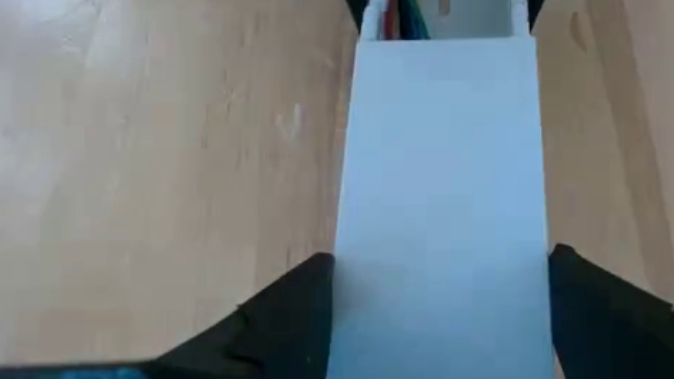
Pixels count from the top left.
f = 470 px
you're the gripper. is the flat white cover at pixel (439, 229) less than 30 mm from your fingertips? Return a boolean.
True
